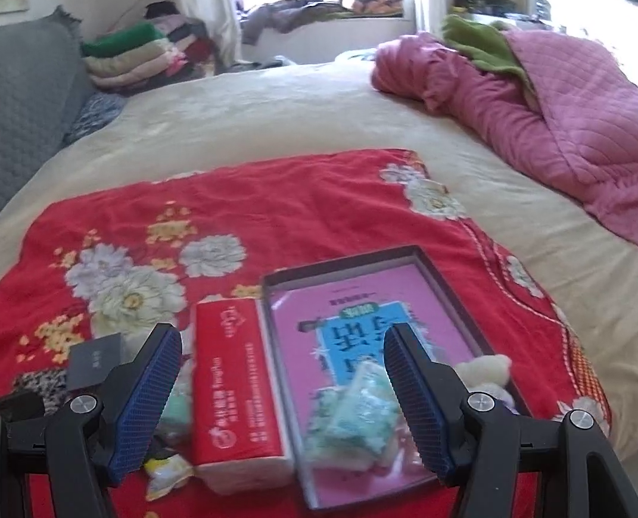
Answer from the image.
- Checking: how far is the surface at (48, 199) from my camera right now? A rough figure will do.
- 77 centimeters
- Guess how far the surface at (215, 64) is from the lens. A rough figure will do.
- 228 centimeters
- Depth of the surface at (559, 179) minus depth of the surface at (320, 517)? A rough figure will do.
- 37 centimeters
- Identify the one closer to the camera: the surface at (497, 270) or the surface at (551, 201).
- the surface at (497, 270)
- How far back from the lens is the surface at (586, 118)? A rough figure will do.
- 63 centimeters
